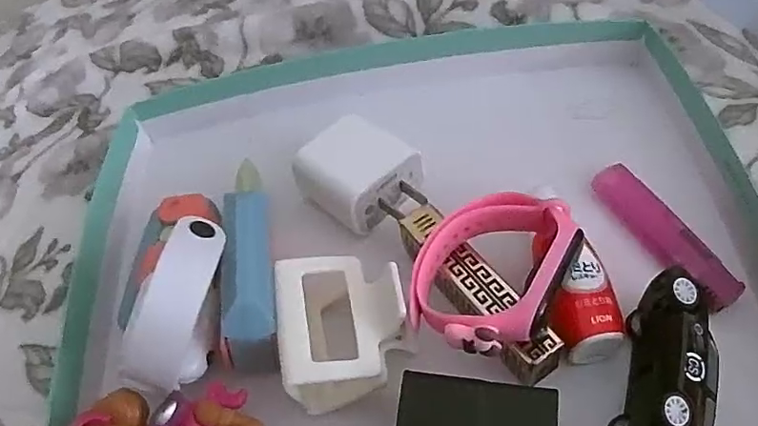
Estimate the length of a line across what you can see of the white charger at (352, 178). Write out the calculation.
Real size ≈ 4.5 cm
Opposite edges: (327, 213), (387, 130)
Size in the image = √((387 - 327)² + (213 - 130)²) = 102 px
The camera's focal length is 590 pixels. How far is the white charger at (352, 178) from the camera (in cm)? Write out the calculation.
Distance from the camera = focal length · real size / size in the image = 590 · 4.5 / 102 = 26.0 cm
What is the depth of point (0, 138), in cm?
33.8
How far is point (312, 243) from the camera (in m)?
0.25
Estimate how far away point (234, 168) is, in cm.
28.3
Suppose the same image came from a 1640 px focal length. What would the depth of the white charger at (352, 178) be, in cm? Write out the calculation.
Distance from the camera = focal length · real size / size in the image = 1640 · 4.5 / 102 = 72.4 cm
